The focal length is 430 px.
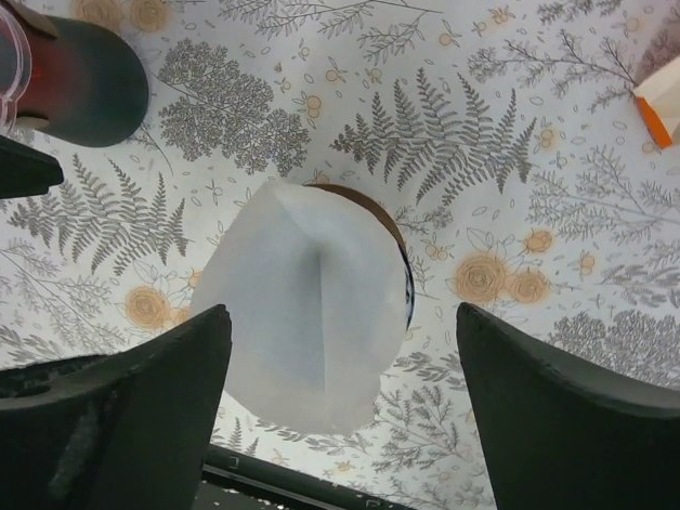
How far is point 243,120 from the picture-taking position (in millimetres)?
337

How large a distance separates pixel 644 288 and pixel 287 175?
310mm

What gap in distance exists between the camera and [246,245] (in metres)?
0.18

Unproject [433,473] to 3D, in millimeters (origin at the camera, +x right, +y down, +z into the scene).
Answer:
(89, 208, 396)

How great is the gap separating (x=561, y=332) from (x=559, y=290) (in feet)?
0.13

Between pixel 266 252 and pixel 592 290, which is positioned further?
pixel 592 290

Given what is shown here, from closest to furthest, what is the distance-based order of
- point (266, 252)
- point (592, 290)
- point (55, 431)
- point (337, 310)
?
point (55, 431), point (266, 252), point (337, 310), point (592, 290)

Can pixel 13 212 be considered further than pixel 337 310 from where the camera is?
Yes

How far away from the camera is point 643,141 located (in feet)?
1.05

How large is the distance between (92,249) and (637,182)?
0.45 m

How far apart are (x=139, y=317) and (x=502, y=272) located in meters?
0.32

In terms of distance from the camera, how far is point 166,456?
9.7 cm

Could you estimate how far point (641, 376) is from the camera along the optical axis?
36.2 centimetres

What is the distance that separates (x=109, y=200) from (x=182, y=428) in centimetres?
30.8

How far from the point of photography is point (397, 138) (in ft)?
1.09

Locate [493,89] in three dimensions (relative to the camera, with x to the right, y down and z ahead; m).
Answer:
(0.116, -0.126, 0.320)

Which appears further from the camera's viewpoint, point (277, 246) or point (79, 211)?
point (79, 211)

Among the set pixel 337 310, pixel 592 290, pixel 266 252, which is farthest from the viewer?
pixel 592 290

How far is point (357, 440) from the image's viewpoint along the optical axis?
1.288 feet

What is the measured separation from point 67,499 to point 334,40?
1.066ft

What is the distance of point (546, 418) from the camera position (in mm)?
82

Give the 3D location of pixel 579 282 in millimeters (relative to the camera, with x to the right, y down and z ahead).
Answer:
(200, 23, 348)

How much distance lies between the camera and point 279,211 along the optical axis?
17.9 cm
